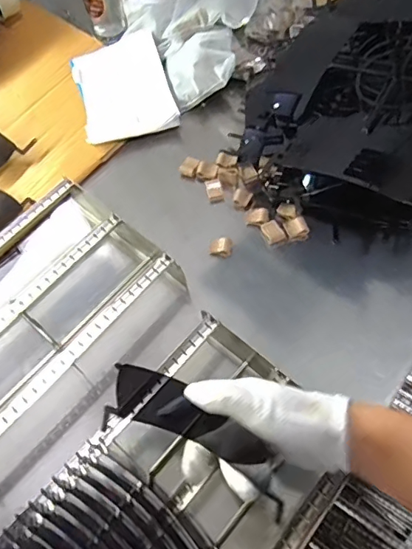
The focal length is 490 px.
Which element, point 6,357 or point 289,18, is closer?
point 6,357

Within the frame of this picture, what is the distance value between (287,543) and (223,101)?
59.6 centimetres

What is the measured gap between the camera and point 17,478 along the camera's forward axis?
56.3cm

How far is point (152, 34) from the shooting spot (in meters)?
0.74

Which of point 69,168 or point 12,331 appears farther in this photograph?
point 69,168

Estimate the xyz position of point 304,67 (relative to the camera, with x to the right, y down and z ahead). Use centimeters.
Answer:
(13.9, -29.2, 68.3)

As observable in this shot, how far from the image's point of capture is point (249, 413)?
371 millimetres

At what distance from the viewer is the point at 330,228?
61.9 cm

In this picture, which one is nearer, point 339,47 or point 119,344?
point 119,344

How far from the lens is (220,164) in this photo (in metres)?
0.66

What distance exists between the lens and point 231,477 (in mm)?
414

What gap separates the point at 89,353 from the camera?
57.7cm

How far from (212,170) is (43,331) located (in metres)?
0.30

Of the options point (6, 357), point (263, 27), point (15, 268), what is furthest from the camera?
point (263, 27)

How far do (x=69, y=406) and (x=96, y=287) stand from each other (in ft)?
0.47

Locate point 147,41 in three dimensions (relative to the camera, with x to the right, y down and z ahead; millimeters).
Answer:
(-91, -361, 740)

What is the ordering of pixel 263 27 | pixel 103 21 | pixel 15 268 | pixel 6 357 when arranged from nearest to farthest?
pixel 6 357, pixel 15 268, pixel 263 27, pixel 103 21

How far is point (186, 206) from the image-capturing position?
0.66 metres

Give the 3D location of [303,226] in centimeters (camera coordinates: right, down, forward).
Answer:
(12.1, -6.0, 61.0)

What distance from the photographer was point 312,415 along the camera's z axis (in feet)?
1.23

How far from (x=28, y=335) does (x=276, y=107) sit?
47.3 centimetres

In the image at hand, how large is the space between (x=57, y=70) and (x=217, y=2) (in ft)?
0.87
